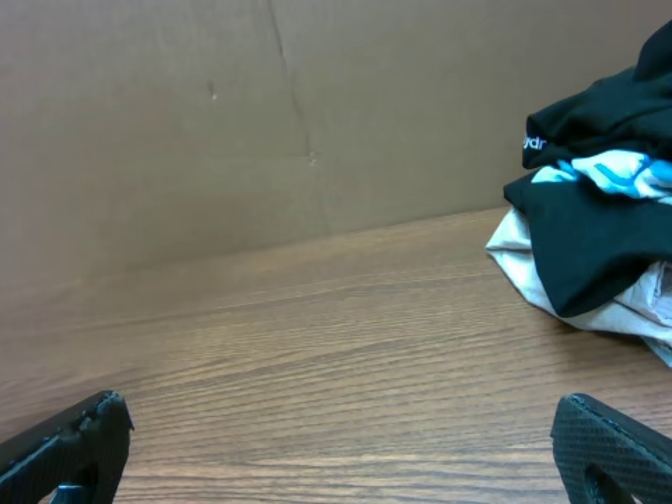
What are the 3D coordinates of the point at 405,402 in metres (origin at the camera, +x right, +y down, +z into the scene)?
(0.052, 0.113, 0.341)

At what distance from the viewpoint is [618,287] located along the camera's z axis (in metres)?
0.299

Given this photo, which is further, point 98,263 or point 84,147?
point 98,263

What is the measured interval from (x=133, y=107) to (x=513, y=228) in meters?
0.487

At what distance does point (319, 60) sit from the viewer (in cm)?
53.5

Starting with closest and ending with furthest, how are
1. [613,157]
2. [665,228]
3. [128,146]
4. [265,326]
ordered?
[665,228] → [613,157] → [265,326] → [128,146]

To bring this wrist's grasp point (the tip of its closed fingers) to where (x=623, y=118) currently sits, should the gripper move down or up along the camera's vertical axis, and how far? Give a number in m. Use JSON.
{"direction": "up", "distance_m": 0.129}

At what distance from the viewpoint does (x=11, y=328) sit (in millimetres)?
627

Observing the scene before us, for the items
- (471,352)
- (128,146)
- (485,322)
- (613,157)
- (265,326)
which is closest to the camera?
(613,157)

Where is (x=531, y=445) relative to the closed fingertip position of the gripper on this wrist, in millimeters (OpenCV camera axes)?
(122, 87, 188)

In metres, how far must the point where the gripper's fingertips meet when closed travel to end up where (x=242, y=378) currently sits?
0.336

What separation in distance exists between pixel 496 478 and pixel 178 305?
1.387 ft

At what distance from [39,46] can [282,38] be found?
0.303 m

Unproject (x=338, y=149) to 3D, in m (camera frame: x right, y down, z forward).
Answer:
(0.003, -0.133, 0.588)

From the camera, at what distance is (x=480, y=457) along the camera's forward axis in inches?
11.19

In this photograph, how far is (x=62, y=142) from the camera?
620mm

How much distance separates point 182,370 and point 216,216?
272mm

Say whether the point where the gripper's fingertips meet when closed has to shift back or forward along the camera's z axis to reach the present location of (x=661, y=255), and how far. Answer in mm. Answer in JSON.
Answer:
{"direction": "forward", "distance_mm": 174}

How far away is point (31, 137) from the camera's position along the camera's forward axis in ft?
2.039

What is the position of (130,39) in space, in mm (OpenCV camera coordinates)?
(-246, -254, 542)

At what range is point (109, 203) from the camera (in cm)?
66.4

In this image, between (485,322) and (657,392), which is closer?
(657,392)

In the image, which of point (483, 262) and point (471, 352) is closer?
point (471, 352)

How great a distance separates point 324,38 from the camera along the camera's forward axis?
0.522 meters

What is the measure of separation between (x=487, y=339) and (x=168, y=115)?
0.472 metres

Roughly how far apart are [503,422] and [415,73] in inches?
15.67

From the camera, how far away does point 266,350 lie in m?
0.441
